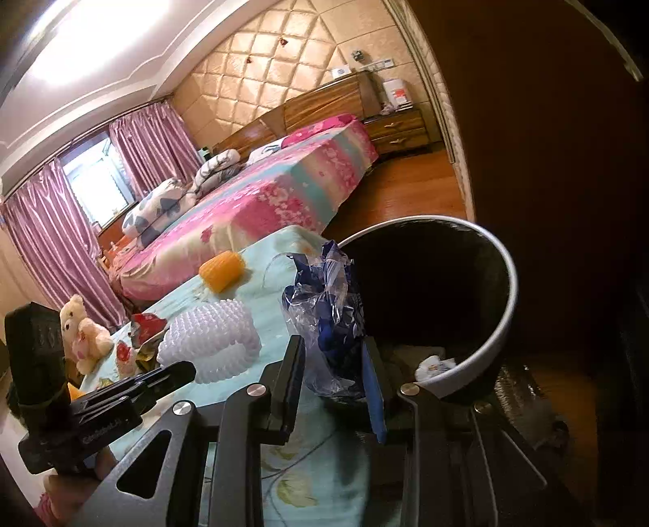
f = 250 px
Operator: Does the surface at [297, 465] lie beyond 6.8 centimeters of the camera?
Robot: yes
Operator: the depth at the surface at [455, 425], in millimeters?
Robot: 62 millimeters
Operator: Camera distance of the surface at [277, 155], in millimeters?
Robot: 1627 millimeters
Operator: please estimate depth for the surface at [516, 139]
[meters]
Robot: 0.228 meters
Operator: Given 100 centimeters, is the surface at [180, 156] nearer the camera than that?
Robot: no
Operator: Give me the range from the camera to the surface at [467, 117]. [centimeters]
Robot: 24.0 centimeters
